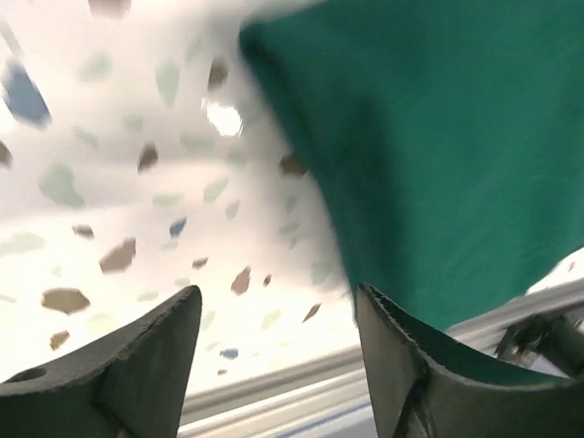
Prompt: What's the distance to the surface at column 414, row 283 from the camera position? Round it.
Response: The camera is 20 centimeters from the surface at column 414, row 283.

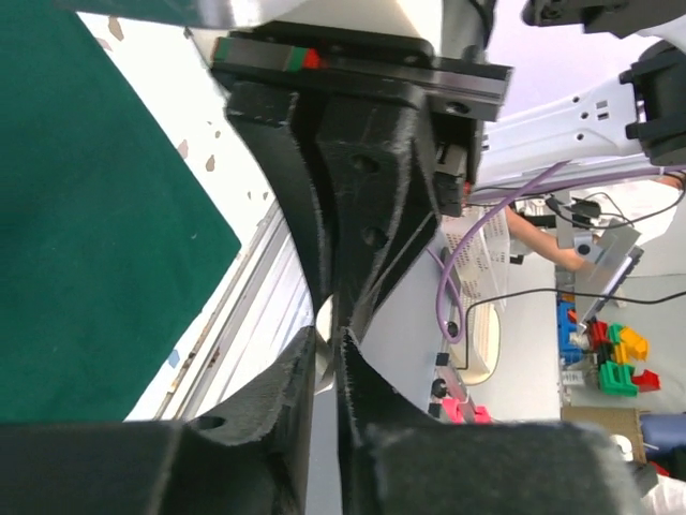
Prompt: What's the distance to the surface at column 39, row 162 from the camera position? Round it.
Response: The camera is 25 centimeters from the surface at column 39, row 162.

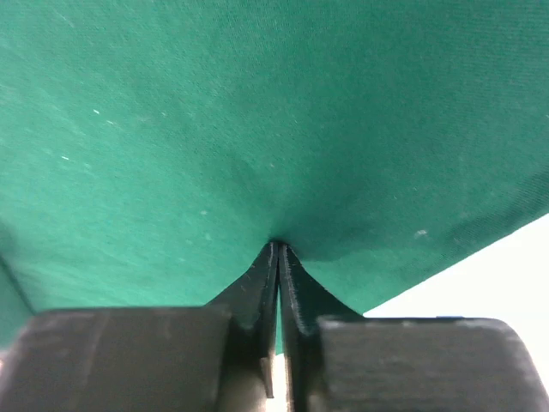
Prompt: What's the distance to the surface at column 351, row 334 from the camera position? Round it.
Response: The camera is 3 centimeters from the surface at column 351, row 334.

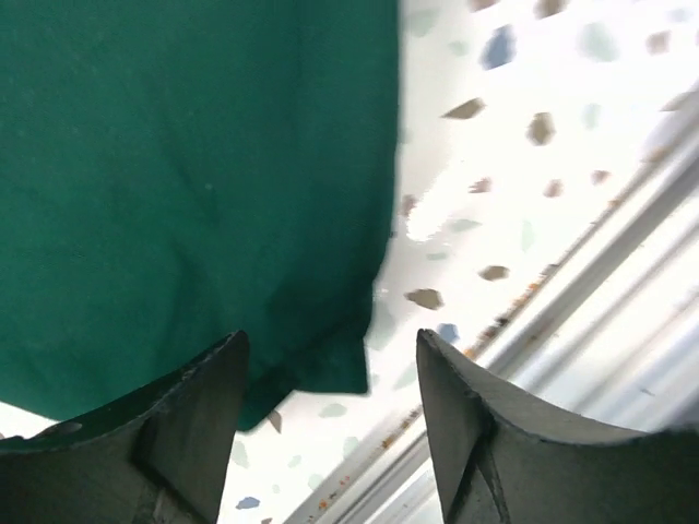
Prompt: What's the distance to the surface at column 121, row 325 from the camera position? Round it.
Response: The camera is 17 centimeters from the surface at column 121, row 325.

